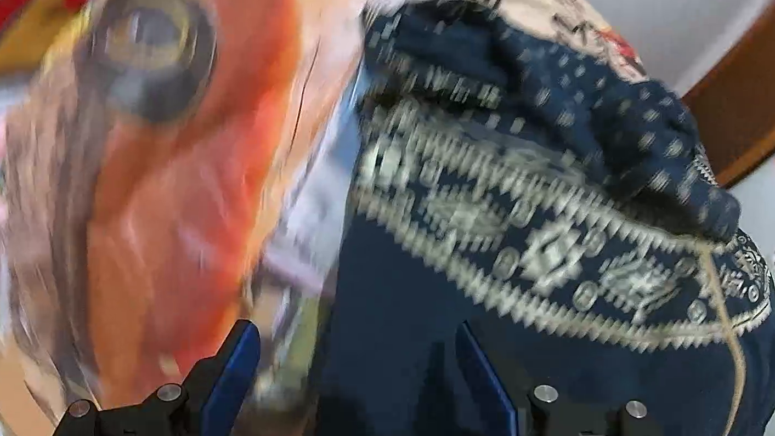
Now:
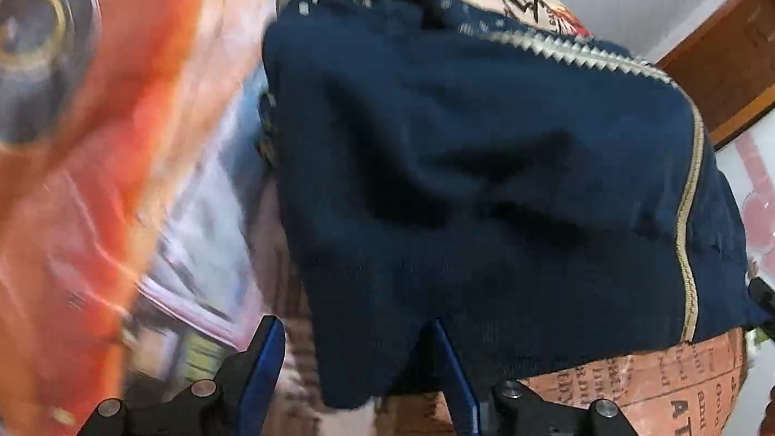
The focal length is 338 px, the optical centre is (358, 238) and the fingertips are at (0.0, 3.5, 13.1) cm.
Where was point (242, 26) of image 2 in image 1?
[335, 44]
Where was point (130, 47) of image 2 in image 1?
[248, 57]
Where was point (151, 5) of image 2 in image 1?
[260, 22]
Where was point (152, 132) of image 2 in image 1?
[272, 129]
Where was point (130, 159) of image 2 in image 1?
[253, 149]
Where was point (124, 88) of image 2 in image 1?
[246, 91]
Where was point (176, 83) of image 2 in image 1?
[289, 90]
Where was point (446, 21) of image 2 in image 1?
[507, 49]
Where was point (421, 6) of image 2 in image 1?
[485, 32]
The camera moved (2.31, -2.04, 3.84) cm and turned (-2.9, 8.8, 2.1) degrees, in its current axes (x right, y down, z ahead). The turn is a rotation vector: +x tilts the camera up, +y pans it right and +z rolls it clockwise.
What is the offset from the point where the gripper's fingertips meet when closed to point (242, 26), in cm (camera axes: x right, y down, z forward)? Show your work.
In image 1: (335, 44)
Lens distortion: too large to triangulate
Depth by eye ≈ 20.7 cm
Right of the camera ≈ -8.7 cm
Down from the camera ≈ -16.1 cm
From the fingertips = (right, down, depth) − fingertips = (-8.7, -16.1, 20.7) − (0.0, 3.5, 13.1) = (-8.7, -19.6, 7.6) cm
Is that point where the fingertips would close? no
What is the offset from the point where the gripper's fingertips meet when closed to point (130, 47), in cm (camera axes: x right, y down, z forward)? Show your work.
In image 1: (248, 57)
Lens distortion: too large to triangulate
Depth by eye ≈ 14.0 cm
Right of the camera ≈ -13.3 cm
Down from the camera ≈ -11.2 cm
From the fingertips = (right, down, depth) − fingertips = (-13.3, -11.2, 14.0) − (0.0, 3.5, 13.1) = (-13.3, -14.7, 0.9) cm
Is that point where the fingertips would close? no
